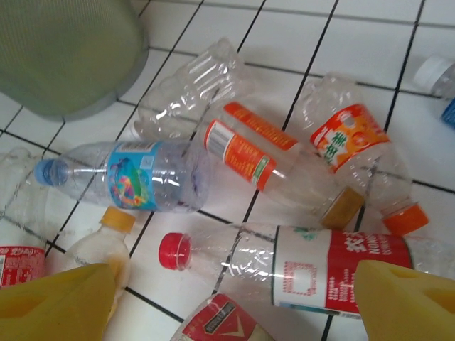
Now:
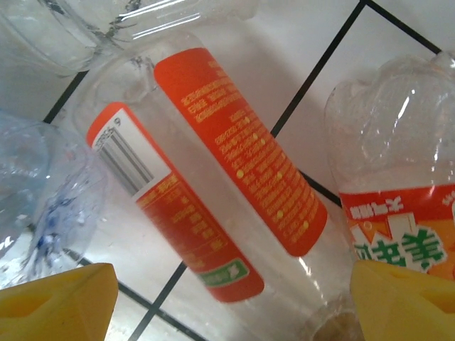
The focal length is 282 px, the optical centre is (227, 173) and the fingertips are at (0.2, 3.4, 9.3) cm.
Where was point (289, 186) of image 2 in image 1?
[277, 132]
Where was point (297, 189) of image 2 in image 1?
[280, 133]
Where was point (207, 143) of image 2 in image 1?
[244, 122]
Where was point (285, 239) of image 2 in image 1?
[279, 145]
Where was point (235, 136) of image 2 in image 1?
[253, 120]
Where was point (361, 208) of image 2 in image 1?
[316, 138]
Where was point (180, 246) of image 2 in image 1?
[243, 164]
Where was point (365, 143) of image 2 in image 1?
[310, 115]
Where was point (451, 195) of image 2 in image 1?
[339, 114]
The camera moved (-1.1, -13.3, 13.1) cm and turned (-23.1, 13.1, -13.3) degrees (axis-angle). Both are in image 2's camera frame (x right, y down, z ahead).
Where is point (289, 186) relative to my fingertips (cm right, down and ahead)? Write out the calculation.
Match in image 1: (277, 132)
Lens distortion: small
Without the rotation = (277, 132) rotated by (23.1, -13.1, 13.3) degrees = (238, 11)
Disparity in y = 11 − 186 = -175 px
Pixels from centre = 11 − 173 = -162 px
Depth = (focal length × move down − pixels from centre × move ahead) ÷ disparity = (282 × (-13.3) − (-162) × 13.1) ÷ (-175) = (-3750.6 − (-2122.2)) ÷ (-175) = -1628.4 ÷ (-175) = 9.3 cm
Right of the camera = (x − centre x) × depth ÷ focal length = (289 − 227) × 9.3 ÷ 282 = 2.0 cm
Down from the camera = (y − centre y) × depth ÷ focal length = (186 − 173) × 9.3 ÷ 282 = 0.4 cm
From the fingertips = (right, down, depth) − fingertips = (2.0, 0.4, 9.3) − (0.2, 3.4, 9.3) = (1.8, -3.0, 0.0) cm
Would closing now pinch that exact spot? no
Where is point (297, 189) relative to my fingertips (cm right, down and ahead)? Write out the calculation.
Match in image 1: (280, 133)
Lens distortion: small
Without the rotation = (280, 133) rotated by (23.1, -13.1, 13.3) degrees = (241, 14)
Disparity in y = 14 − 189 = -175 px
Pixels from centre = 14 − 173 = -159 px
Depth = (focal length × move down − pixels from centre × move ahead) ÷ disparity = (282 × (-13.3) − (-159) × 13.1) ÷ (-175) = (-3750.6 − (-2082.9)) ÷ (-175) = -1667.7 ÷ (-175) = 9.5 cm
Right of the camera = (x − centre x) × depth ÷ focal length = (297 − 227) × 9.5 ÷ 282 = 2.4 cm
Down from the camera = (y − centre y) × depth ÷ focal length = (189 − 173) × 9.5 ÷ 282 = 0.5 cm
From the fingertips = (right, down, depth) − fingertips = (2.4, 0.5, 9.5) − (0.2, 3.4, 9.3) = (2.2, -2.9, 0.2) cm
Would closing now pinch that exact spot? no
